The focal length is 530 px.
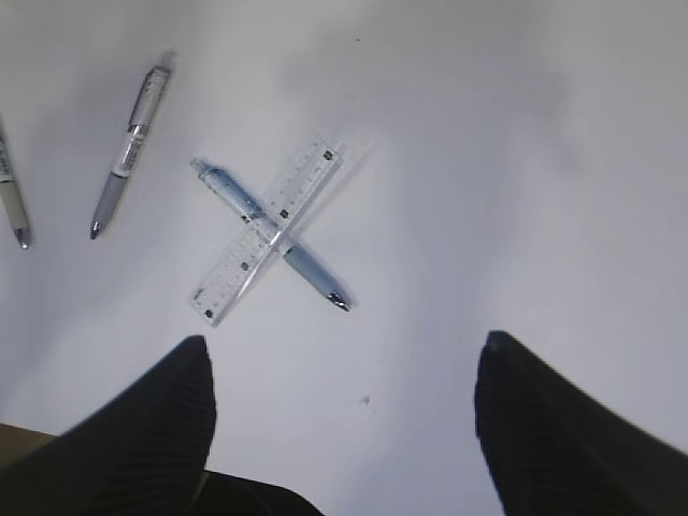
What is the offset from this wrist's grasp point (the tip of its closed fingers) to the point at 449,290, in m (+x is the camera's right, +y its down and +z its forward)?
(0.066, 0.007, 0.205)

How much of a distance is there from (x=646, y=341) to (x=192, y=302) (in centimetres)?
29.1

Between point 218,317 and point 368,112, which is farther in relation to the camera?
point 218,317

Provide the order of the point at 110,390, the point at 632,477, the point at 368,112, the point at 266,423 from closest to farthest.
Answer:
the point at 632,477, the point at 368,112, the point at 266,423, the point at 110,390

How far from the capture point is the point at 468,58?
313 millimetres

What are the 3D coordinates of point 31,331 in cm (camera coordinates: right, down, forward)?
(-25.5, 7.6, 43.2)

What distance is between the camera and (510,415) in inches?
3.89

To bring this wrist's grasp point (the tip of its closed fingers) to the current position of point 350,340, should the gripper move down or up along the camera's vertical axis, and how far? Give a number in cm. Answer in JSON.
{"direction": "down", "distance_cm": 4.2}

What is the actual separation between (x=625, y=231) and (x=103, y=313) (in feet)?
1.20

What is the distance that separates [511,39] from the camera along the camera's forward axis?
305 millimetres

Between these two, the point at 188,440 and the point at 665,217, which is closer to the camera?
the point at 188,440

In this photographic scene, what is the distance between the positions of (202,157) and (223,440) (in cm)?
20.4

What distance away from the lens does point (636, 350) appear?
297 mm

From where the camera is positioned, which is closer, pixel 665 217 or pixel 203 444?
pixel 203 444

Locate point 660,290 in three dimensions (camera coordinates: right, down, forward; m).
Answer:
(0.172, 0.029, 0.291)

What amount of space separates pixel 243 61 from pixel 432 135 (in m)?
0.14

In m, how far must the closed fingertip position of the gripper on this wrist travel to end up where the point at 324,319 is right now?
0.23

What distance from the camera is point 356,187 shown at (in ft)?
1.11

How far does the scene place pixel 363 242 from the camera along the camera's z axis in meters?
0.34

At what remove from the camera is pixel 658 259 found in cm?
29.0

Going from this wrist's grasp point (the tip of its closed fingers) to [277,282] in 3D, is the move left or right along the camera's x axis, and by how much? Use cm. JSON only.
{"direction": "left", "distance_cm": 4.6}

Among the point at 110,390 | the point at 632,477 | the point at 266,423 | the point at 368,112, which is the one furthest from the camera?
the point at 110,390

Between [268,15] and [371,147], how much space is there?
11.3 centimetres

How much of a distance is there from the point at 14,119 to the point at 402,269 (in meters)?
0.33

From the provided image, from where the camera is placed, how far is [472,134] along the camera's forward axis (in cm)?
31.5

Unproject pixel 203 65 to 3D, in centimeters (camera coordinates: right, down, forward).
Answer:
(-9.8, -11.9, 36.6)

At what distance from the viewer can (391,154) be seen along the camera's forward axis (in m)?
0.33
